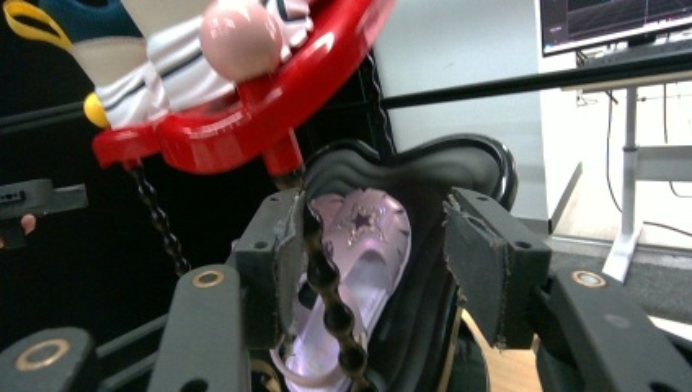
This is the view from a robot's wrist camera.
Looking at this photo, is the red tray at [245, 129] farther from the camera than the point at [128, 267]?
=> no
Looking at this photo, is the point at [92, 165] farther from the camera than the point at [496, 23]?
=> no
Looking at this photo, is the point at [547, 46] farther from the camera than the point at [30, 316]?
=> yes
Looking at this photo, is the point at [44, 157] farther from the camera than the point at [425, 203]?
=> yes
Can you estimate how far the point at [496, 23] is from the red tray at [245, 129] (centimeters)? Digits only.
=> 157.4
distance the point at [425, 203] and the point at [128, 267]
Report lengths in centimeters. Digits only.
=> 112.9
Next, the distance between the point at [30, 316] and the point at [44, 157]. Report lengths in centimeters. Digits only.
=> 43.4
